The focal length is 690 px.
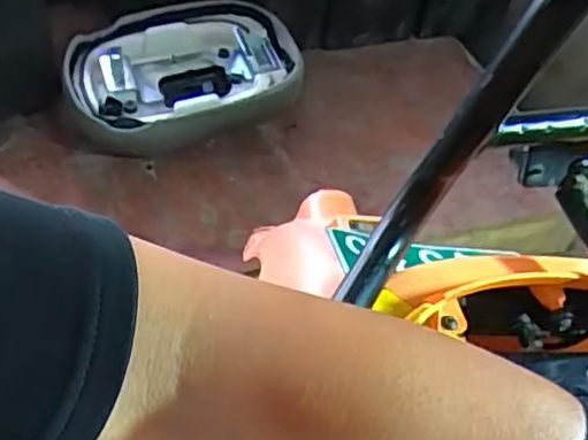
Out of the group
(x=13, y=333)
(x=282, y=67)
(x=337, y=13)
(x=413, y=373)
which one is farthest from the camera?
(x=337, y=13)

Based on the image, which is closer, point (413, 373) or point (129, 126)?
point (413, 373)

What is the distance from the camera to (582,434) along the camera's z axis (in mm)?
222

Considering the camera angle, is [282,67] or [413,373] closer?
[413,373]

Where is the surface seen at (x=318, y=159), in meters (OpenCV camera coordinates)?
(0.035, -0.094, 1.117)

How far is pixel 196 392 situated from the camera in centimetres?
22.6

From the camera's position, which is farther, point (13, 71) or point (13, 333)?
point (13, 71)

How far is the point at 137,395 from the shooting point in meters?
0.223

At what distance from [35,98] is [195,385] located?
0.889 meters

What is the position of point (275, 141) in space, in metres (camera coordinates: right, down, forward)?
(-0.032, -0.124, 1.140)

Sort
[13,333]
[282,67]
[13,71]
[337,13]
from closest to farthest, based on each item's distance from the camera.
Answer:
[13,333] < [13,71] < [282,67] < [337,13]

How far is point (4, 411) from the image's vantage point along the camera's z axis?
20.3 centimetres

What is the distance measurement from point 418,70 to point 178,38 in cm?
43.0

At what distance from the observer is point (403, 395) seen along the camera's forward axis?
21.8 cm

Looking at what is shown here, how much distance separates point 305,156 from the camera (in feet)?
3.691

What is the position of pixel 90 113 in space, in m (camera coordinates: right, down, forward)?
(-0.305, -0.160, 1.028)

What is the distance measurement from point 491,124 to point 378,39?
3.455 feet

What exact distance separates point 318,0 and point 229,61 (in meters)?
0.229

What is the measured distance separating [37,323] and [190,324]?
50 millimetres

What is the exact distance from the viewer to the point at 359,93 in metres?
1.267

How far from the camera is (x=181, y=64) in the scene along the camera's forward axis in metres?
1.124

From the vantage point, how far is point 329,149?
1.106m

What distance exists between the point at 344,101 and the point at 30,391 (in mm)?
1107
